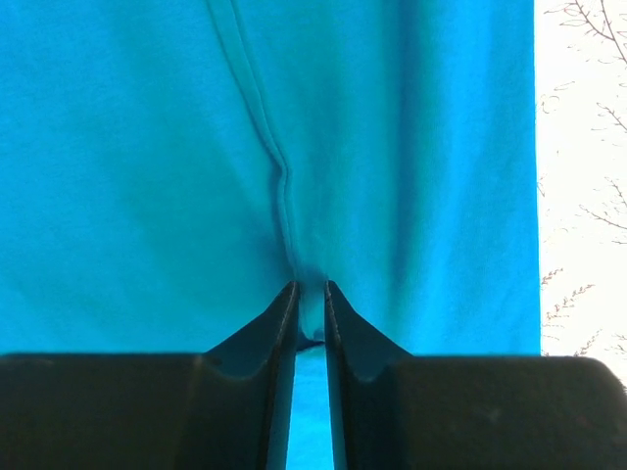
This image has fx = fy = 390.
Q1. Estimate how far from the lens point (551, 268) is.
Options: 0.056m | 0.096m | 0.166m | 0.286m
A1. 0.166m

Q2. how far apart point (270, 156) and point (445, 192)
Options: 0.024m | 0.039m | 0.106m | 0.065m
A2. 0.065m

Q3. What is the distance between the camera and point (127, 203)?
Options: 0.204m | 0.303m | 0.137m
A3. 0.137m

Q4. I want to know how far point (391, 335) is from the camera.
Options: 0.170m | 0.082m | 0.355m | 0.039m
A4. 0.170m

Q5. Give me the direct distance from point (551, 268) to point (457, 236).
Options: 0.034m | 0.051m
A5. 0.051m

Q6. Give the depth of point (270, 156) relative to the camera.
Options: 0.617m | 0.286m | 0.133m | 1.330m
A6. 0.133m

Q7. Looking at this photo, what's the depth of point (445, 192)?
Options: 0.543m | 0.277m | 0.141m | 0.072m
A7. 0.141m

